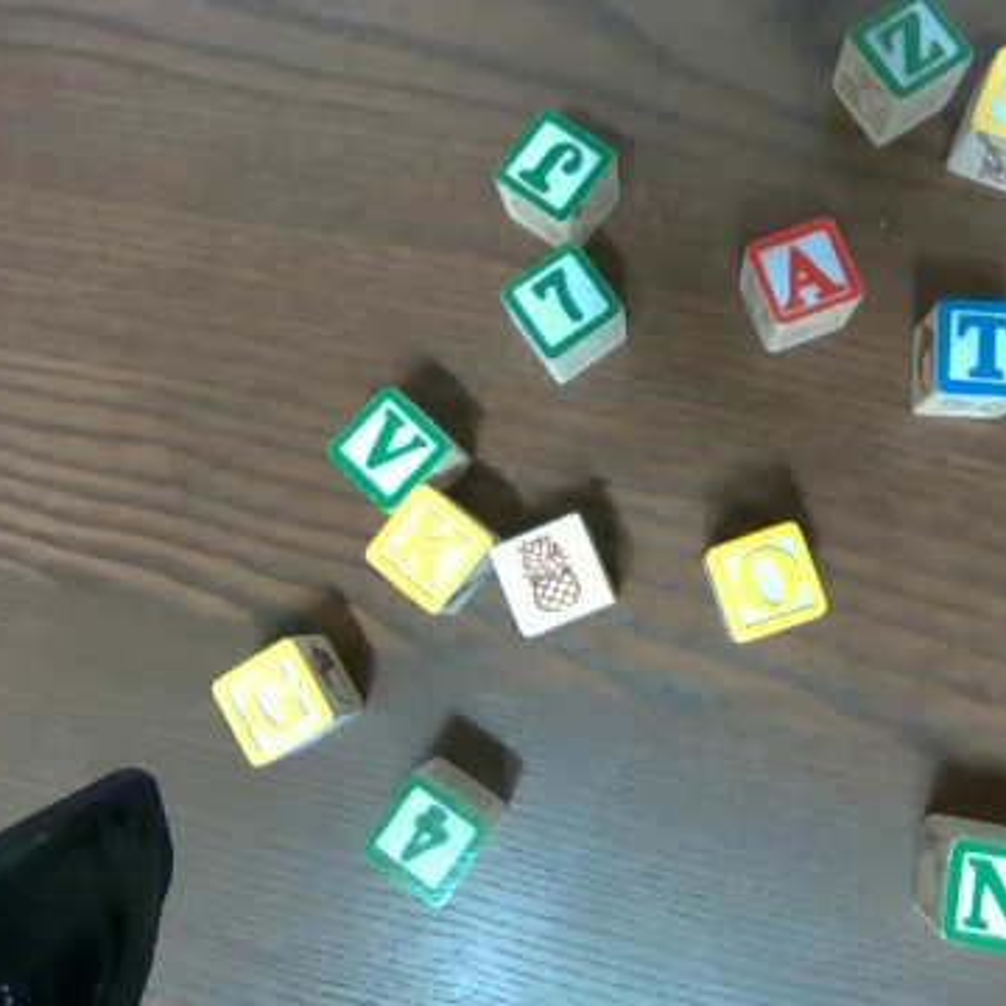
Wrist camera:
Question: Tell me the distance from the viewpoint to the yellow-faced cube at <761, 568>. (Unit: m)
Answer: 0.275m

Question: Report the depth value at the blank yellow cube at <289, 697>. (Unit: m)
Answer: 0.281m

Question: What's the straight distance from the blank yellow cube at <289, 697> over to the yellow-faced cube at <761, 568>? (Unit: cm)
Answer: 15.1cm

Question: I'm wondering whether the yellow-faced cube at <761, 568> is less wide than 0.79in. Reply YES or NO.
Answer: NO

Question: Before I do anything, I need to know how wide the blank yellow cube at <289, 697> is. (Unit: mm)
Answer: 38mm

